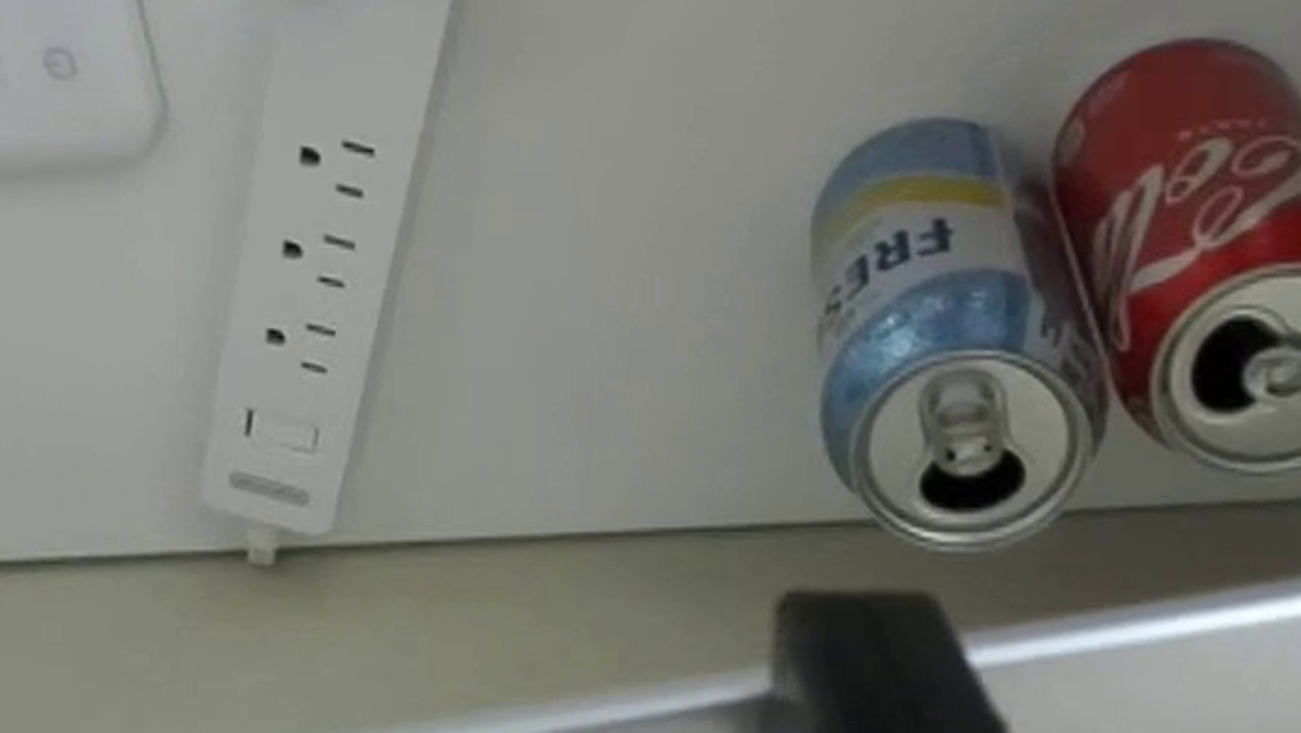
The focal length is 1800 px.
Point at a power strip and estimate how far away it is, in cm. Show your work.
Location: (341, 187)
Edges: (249, 183), (405, 215)
Span in pixels = √((405 - 249)² + (215 - 183)²) = 159 px
Physical span ≈ 4.4 cm
Depth = focal length · physical span / span in pixels = 1800 · 4.4 / 159 = 49.8 cm
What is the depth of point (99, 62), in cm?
49.8
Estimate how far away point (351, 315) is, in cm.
51.4
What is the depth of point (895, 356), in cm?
41.0
